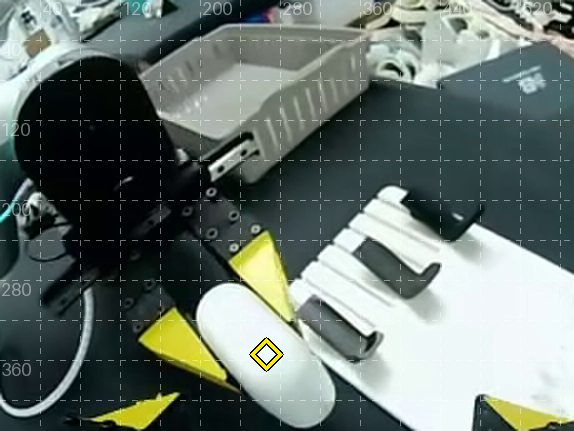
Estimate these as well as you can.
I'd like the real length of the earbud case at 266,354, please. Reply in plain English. The physical length of the earbud case at 266,354 comes to roughly 2.2 inches.
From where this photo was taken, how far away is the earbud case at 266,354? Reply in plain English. The camera is separated from the earbud case at 266,354 by 4.3 inches.
